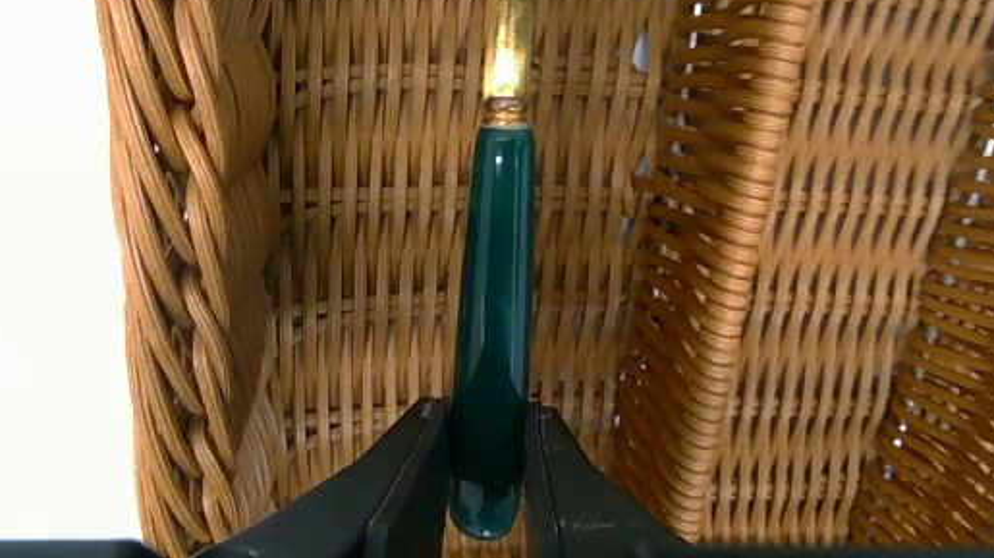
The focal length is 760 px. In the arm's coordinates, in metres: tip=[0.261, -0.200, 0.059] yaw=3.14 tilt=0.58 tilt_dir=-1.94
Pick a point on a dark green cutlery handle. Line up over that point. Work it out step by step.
Dark green cutlery handle: at (497, 302)
Spot straight below the gripper: (480, 417)
Offset right in the image ≈ 0.002 m
Offset up in the image ≈ 0.026 m
Image right, in the arm's axes = (cos(yaw), sin(yaw)) = (cos(3.14), sin(3.14)) = (-1.000, 0.002)
Image up, in the arm's axes = (-sin(yaw), cos(yaw)) = (-0.002, -1.000)
Move = offset right × image right + offset up × image up = 0.002 × (-1.000, 0.002) + 0.026 × (-0.002, -1.000) = (-0.002, -0.026) m
Target = tip + move = (0.261, -0.200) + (-0.002, -0.026) = (0.259, -0.226) m
Length of the move = √((-0.002)² + (-0.026)²) = 0.026 m
Lined up before moving (within 0.02 m)? 0.026 ≥ 0.02, so no
